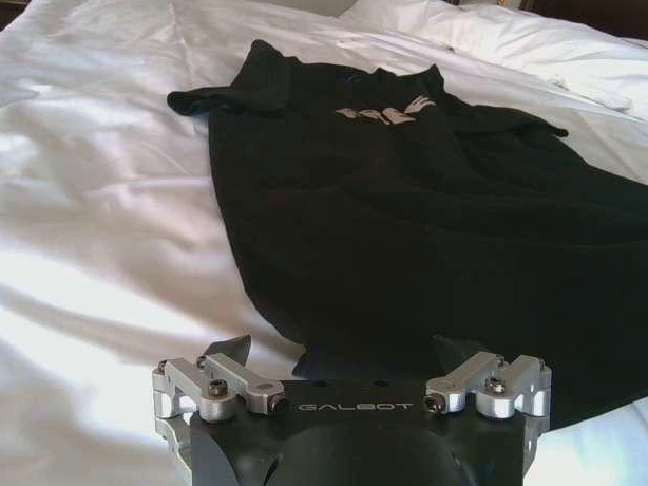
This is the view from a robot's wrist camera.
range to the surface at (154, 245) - 26 cm
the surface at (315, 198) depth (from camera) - 32 cm
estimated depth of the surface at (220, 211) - 30 cm
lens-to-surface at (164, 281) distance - 24 cm
